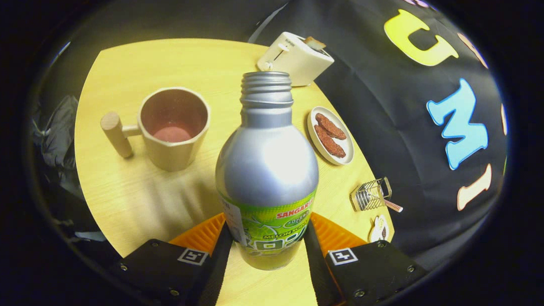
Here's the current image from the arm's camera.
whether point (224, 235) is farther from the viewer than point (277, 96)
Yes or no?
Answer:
yes
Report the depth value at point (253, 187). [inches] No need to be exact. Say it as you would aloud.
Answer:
three inches
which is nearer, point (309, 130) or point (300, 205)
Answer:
point (300, 205)
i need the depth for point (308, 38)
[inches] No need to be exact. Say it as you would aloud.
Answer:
fifteen inches
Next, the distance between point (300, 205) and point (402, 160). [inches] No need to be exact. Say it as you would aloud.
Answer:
twenty-six inches
